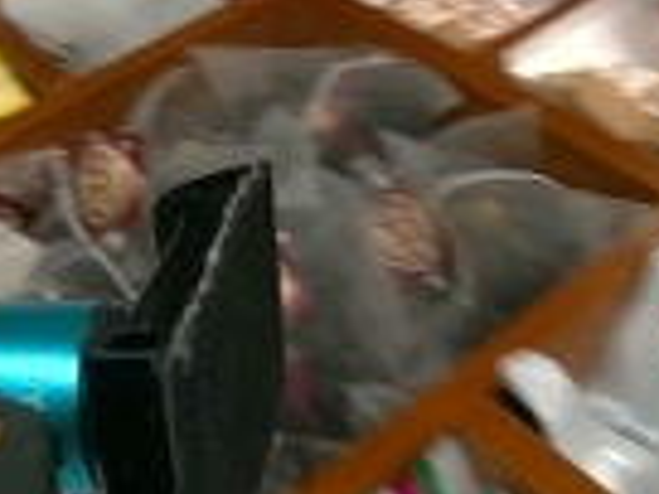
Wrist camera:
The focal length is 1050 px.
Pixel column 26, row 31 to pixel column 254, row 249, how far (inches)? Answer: 7.3
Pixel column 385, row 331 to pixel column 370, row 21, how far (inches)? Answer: 3.5
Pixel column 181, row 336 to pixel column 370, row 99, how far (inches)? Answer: 6.0
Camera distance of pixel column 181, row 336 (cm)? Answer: 8.4
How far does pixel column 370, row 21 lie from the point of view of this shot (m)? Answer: 0.251
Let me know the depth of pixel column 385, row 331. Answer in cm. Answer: 19.3
